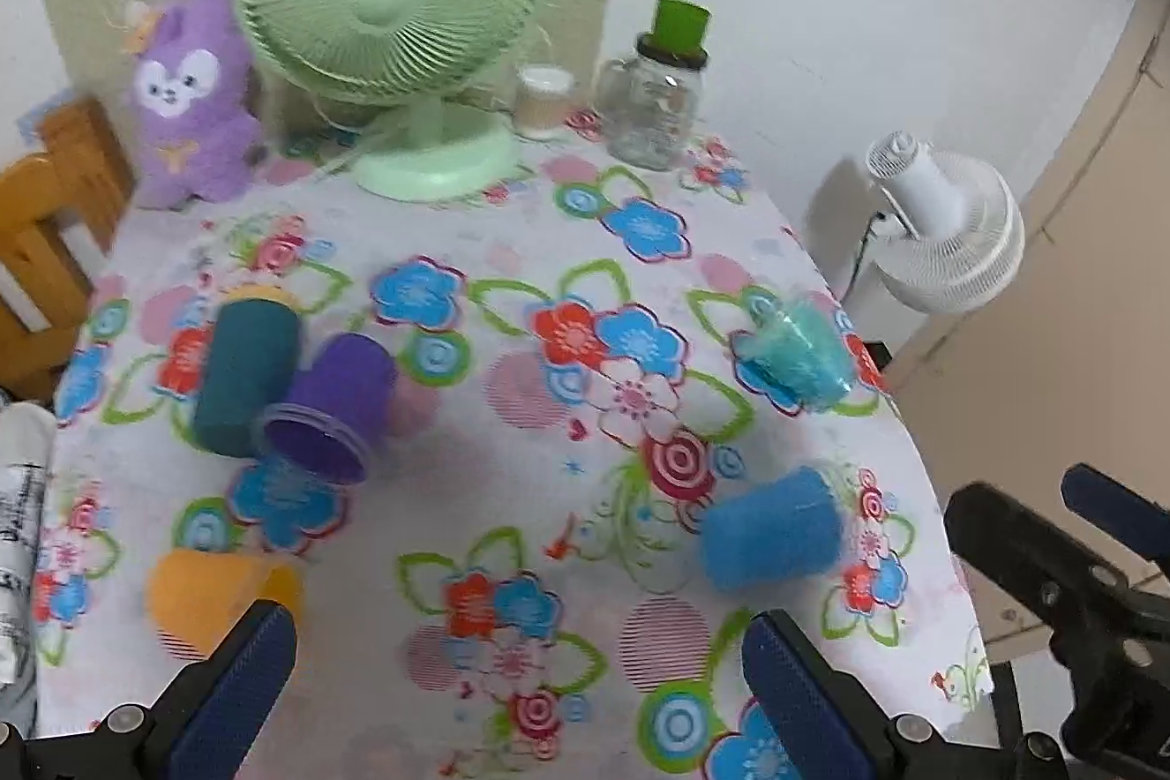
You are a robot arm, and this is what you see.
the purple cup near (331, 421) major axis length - 0.091m.
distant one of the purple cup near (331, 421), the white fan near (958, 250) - The white fan.
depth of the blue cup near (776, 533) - 0.278m.
